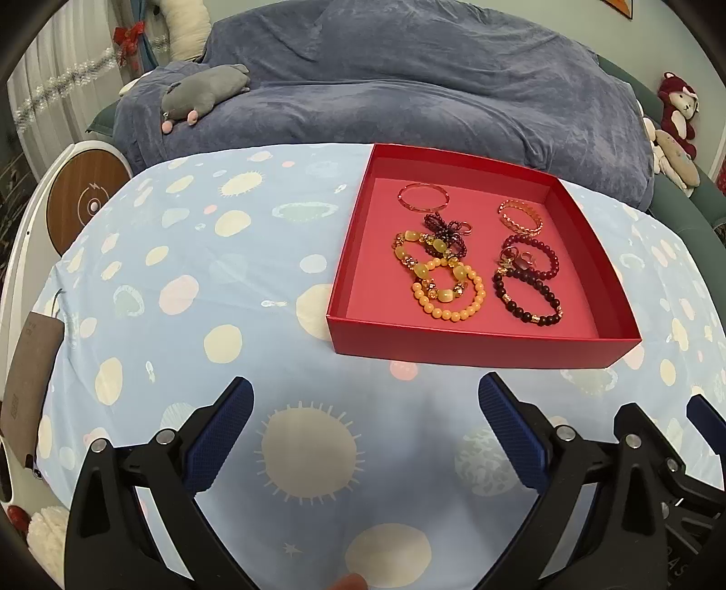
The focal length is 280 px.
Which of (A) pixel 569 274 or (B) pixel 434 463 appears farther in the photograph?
(A) pixel 569 274

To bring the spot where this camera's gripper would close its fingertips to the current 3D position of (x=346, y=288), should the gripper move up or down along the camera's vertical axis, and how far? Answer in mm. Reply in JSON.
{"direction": "up", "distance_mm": 39}

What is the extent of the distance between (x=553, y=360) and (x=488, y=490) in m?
0.103

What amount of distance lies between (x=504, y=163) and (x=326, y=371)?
12.09 inches

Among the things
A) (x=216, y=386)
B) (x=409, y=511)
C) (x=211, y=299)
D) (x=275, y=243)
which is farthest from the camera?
(x=275, y=243)

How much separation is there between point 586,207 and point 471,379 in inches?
14.78

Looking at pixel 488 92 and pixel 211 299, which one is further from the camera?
pixel 488 92

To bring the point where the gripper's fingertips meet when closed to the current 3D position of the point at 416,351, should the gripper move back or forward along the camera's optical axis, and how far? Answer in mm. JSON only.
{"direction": "forward", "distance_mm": 43}

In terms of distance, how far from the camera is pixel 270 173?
0.353 m

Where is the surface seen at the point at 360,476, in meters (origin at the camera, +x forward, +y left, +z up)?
(0.144, 0.002, -0.110)

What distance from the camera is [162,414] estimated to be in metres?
0.158

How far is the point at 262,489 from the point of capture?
135mm

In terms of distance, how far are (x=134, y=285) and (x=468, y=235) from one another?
368 millimetres

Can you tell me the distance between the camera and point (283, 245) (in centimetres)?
26.1

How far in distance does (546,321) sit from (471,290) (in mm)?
74

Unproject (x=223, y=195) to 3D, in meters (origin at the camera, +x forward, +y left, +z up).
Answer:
(0.324, 0.188, 0.133)

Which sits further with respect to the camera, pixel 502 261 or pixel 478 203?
pixel 478 203

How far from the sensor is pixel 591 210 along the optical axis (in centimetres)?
32.0

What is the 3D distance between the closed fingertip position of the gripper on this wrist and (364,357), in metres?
0.063

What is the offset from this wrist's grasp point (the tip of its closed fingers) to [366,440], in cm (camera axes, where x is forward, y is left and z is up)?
(2.8, -0.2, -5.6)

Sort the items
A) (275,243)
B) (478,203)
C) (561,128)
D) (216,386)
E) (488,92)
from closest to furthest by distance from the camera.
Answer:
1. (216,386)
2. (275,243)
3. (478,203)
4. (561,128)
5. (488,92)

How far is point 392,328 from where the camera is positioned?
0.154 m

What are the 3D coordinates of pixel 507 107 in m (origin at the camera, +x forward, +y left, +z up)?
(0.780, -0.547, 0.712)

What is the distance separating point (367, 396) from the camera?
176mm

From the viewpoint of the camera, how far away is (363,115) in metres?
0.705

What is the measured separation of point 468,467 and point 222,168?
491mm

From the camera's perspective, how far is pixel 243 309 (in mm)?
216
